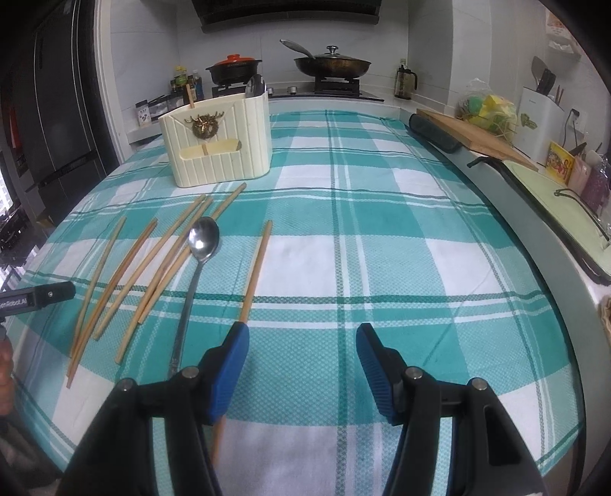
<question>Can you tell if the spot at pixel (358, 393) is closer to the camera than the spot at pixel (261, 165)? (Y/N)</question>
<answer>Y</answer>
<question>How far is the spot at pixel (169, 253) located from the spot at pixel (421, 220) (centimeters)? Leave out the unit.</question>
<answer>28.6</answer>
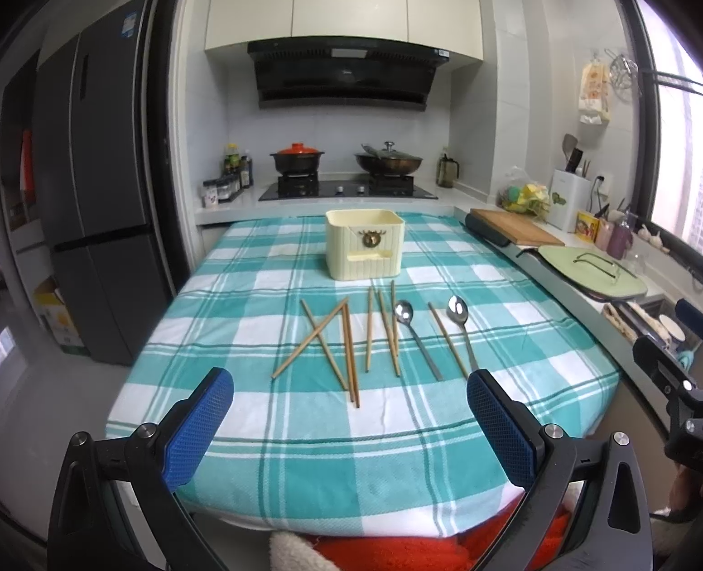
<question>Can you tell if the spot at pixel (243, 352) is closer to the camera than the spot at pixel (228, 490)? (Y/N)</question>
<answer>N</answer>
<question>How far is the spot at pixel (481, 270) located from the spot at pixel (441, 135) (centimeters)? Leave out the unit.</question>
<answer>114.0</answer>
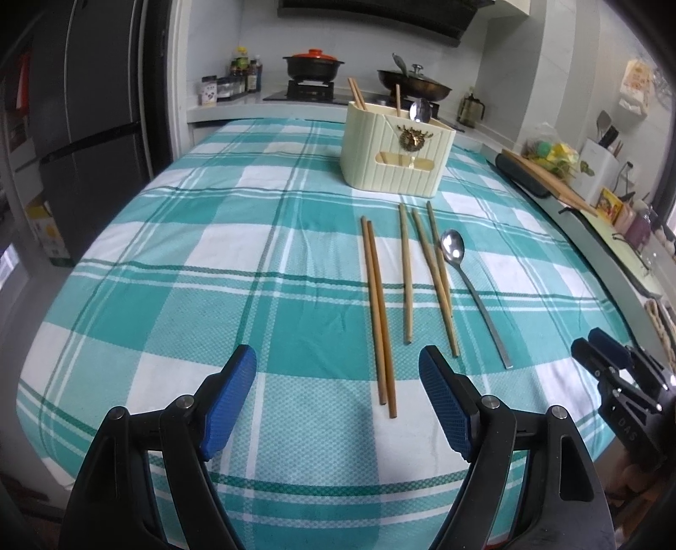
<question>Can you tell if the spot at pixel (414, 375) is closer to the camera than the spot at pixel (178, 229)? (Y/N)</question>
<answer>Y</answer>
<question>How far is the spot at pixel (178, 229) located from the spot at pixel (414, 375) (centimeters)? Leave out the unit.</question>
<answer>29.0</answer>
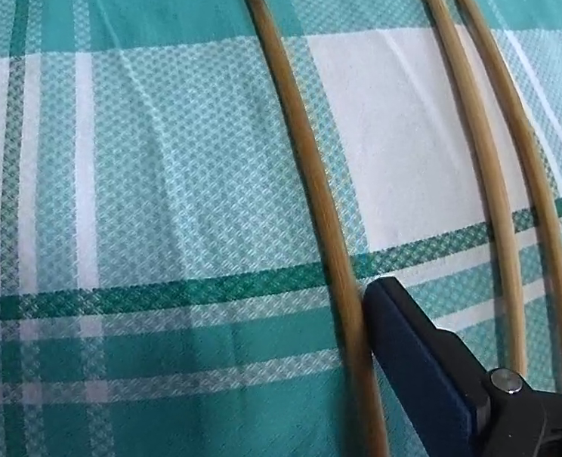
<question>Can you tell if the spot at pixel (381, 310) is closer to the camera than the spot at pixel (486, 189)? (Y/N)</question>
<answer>Y</answer>
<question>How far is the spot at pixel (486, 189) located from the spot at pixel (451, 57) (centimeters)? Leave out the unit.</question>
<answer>5.0</answer>
